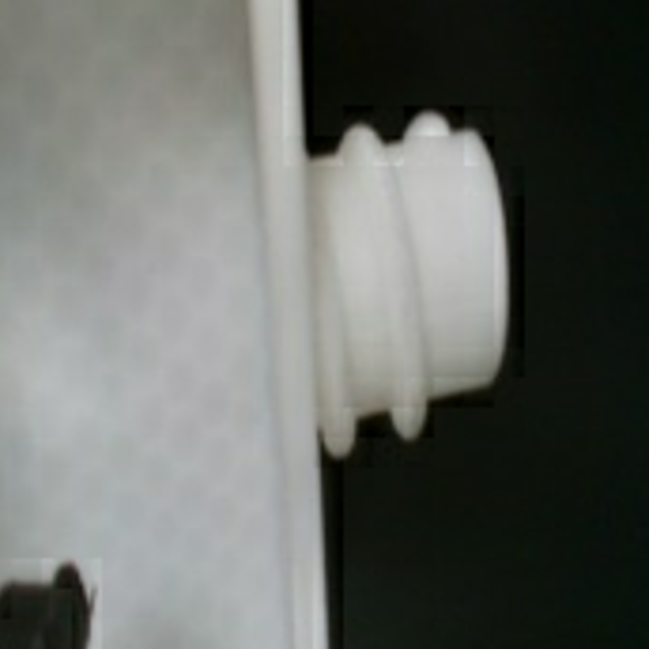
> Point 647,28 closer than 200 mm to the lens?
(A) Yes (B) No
A
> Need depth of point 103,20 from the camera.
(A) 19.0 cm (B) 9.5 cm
B
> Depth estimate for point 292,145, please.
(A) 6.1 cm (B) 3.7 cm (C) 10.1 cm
A
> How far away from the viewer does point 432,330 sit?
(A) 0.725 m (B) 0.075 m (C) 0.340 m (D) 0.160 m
B
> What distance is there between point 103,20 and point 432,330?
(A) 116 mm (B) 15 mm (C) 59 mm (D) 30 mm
C
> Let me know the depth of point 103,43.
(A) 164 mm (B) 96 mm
B
